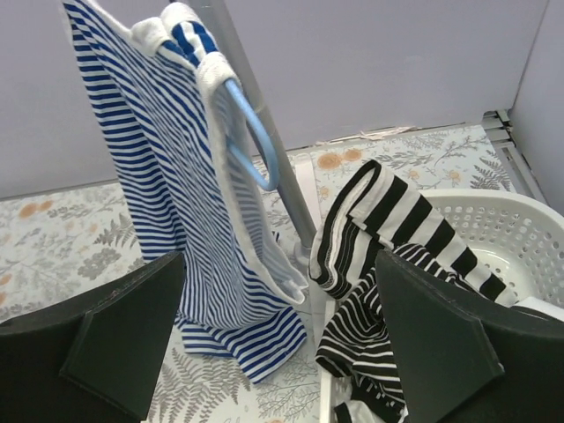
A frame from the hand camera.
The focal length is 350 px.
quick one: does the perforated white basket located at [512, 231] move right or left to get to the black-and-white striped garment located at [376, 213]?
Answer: Left
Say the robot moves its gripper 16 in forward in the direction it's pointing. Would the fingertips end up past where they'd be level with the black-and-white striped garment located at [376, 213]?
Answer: Yes
